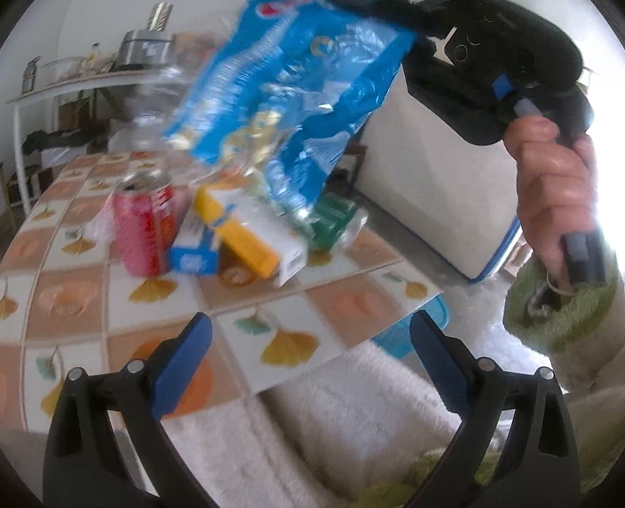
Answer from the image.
Q: What's the camera's distance to point (423, 204)? Report lengths in cm.
A: I'd estimate 161cm.
Q: How much is the distance from point (260, 355) to point (385, 146)? Report lengths in cm.
A: The distance is about 200cm.
Q: Looking at this photo, is point (495, 218) or point (115, 249) farther from where the picture was taken?
A: Point (495, 218), it's more distant.
Q: Could you work out the distance between point (495, 218) and point (395, 222)? Report lengths in cm.
A: approx 78cm
Q: how far away is point (260, 355) from the camera in this shot
Report lengths in cm.
A: I'd estimate 19cm.
Q: Give me the range from the camera to point (395, 222). Report lengths in cm.
A: Looks like 181cm.
Q: How far away does point (394, 410) sit from the point where this was shot? Report lengths in cm.
A: It's roughly 18cm from the lens.
Q: How far is point (115, 249) from point (423, 204)? Report lengths in cm.
A: Close to 176cm.
